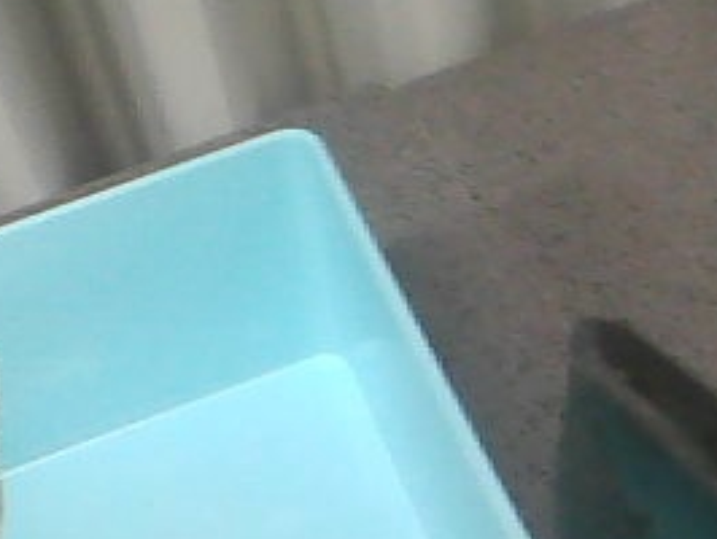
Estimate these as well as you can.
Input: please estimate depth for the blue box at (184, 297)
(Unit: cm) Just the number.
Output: 48.6
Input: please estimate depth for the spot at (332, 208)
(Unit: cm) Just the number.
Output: 43.8
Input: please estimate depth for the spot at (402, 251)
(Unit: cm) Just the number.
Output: 56.4
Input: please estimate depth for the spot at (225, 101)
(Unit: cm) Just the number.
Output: 66.1
